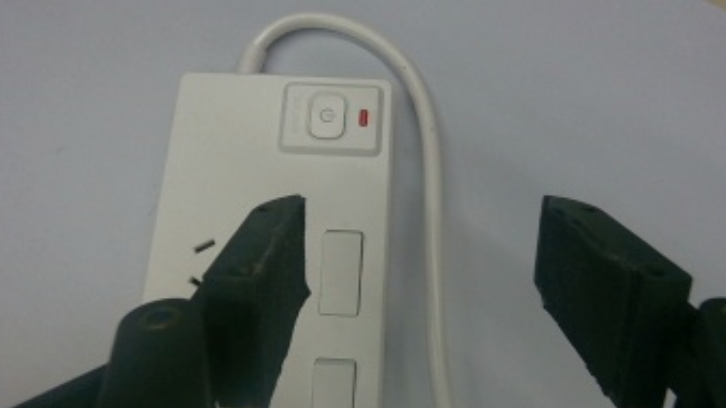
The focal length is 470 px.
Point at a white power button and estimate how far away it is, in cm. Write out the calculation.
Pixel: (327, 102)
Edge pixels: (310, 115), (344, 115)
Apparent size = 344 - 310 = 34 px
Physical size ≈ 1.3 cm
Depth = focal length × physical size / apparent size = 470 × 1.3 / 34 = 18.0 cm
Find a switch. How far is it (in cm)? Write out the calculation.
Pixel: (334, 370)
Edge pixels: (313, 406), (354, 407)
Apparent size = √((354 - 313)² + (407 - 406)²) = 41 px
Physical size ≈ 1.3 cm
Depth = focal length × physical size / apparent size = 470 × 1.3 / 41 = 14.9 cm
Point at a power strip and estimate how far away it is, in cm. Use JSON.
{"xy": [278, 136], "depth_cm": 17.7}
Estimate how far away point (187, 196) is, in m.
0.17
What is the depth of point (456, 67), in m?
0.21
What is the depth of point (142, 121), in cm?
20.6
